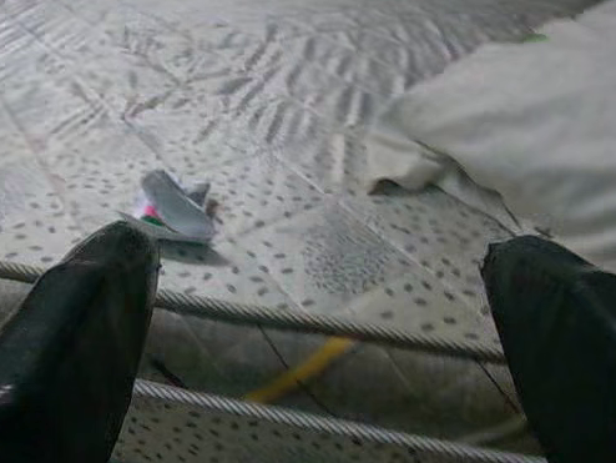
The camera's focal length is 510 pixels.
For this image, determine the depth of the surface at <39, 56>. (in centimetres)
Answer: It's about 65.2 cm away.
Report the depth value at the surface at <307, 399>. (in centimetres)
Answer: Estimated at 33.2 cm.
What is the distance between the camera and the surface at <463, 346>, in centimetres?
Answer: Roughly 31.7 cm.
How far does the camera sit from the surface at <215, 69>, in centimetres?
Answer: Roughly 64.8 cm from the viewpoint.
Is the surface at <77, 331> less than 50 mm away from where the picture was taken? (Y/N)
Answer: N
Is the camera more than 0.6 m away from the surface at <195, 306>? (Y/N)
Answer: N
